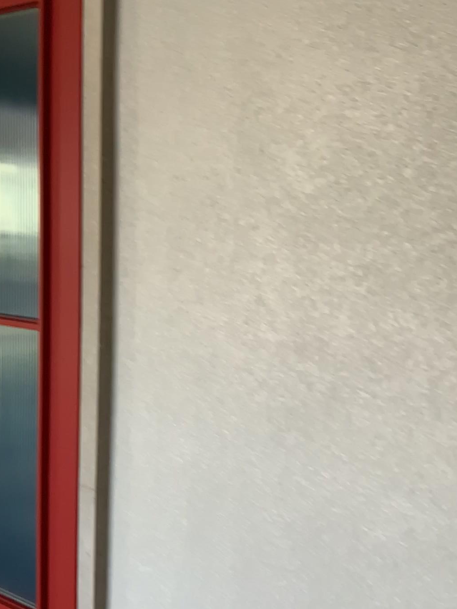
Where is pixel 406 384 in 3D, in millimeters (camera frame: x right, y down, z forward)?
(349, 155, 1395)

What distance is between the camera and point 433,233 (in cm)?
134

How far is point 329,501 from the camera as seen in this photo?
1.51 meters

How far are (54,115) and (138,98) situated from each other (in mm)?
341

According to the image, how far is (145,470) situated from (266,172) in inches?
31.8

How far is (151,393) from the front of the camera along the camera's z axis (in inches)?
70.6

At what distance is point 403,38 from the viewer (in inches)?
53.1

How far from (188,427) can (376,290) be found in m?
0.59

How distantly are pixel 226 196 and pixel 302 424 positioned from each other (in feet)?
1.74

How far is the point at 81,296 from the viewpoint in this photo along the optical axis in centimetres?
196

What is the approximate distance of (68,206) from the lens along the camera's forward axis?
1.98 metres

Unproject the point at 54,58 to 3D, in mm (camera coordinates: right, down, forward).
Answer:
(-463, -657, 1956)

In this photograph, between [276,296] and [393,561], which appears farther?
[276,296]

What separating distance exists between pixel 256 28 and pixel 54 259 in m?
0.85

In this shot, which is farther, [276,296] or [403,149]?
[276,296]

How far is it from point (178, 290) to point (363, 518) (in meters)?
0.67

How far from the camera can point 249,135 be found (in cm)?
157

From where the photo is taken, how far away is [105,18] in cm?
175

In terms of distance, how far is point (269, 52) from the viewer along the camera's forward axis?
1.52 metres

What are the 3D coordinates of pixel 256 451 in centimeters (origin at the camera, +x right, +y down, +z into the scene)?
(6, 33, 162)
